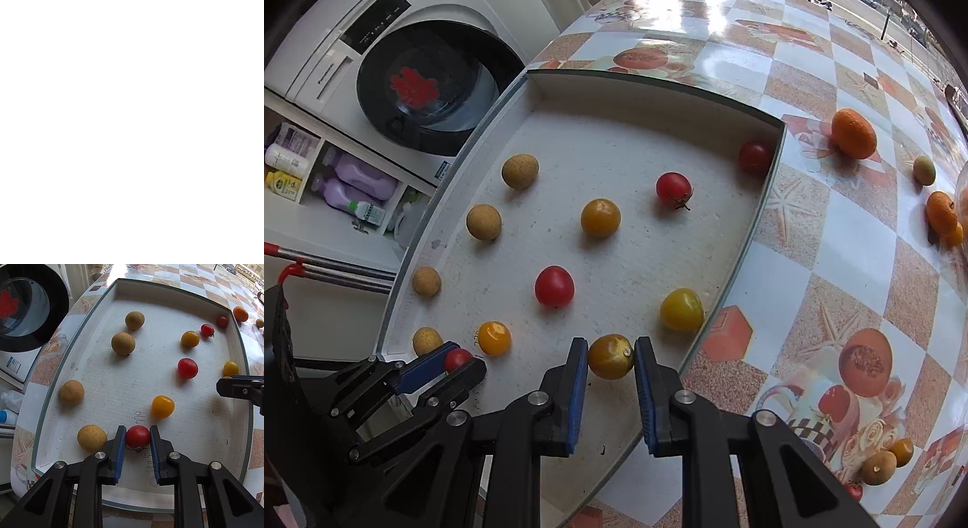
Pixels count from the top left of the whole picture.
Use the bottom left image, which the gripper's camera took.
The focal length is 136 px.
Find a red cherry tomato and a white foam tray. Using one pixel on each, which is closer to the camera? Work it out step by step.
Red cherry tomato: at (137, 436), depth ≈ 10.8 cm
White foam tray: at (115, 385), depth ≈ 14.3 cm
Compare the depths: 10.8 < 14.3
Answer: red cherry tomato
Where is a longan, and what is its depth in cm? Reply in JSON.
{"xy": [92, 438], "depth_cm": 10.5}
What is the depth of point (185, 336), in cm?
15.1
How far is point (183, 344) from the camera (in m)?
0.165
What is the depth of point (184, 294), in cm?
17.2
